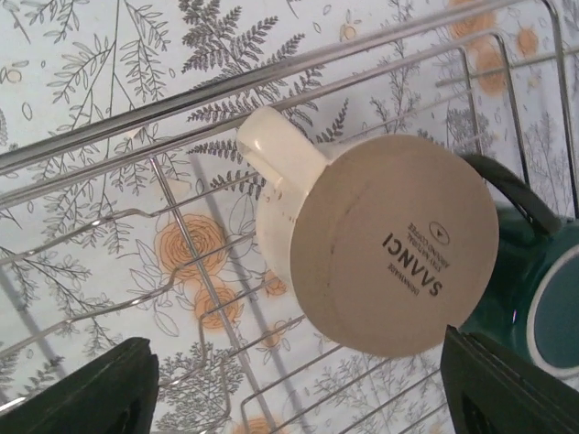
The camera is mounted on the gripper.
To push the dark green mug @ x=551, y=309 away from the cream mug @ x=377, y=221, which side of the dark green mug @ x=551, y=309 does my hand go on, left or right, from the camera's view?
Answer:
left
If each object's y is its pixel distance from the top edge of the image, which is nearer zero, the cream mug @ x=377, y=221 or the dark green mug @ x=551, y=309?
Answer:
the cream mug
Which of the cream mug @ x=377, y=221 or the dark green mug @ x=551, y=309 would come nearer the other if slid leftward in the camera's view?
Answer:
the dark green mug
Suppose you tipped the photo onto its side so its top edge faced right. Which of the cream mug @ x=377, y=221 or the dark green mug @ x=551, y=309 would sit nearer the right edge?
Answer:
the cream mug
